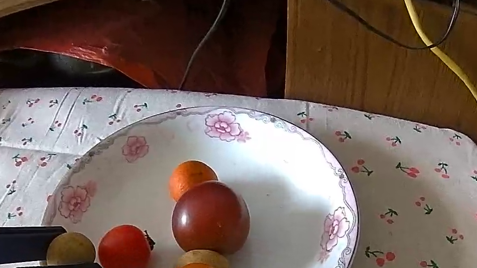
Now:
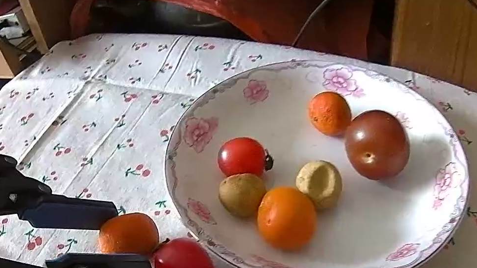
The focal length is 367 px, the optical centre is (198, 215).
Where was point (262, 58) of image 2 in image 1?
[147, 107]
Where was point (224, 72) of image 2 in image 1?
[109, 126]
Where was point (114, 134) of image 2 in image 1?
[5, 202]
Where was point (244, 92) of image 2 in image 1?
[123, 151]
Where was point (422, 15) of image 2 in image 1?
[312, 41]
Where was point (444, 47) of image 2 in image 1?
[340, 72]
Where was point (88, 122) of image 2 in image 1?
out of view
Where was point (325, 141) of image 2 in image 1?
hidden
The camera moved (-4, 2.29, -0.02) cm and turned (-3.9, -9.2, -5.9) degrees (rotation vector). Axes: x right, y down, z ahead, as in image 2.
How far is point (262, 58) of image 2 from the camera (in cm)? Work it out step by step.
In image 1: (147, 107)
Lens distortion: too large to triangulate
Estimated depth ≈ 29.3 cm
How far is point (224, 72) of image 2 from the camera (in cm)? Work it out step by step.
In image 1: (109, 126)
Lens distortion: too large to triangulate
Estimated depth ≈ 29.8 cm
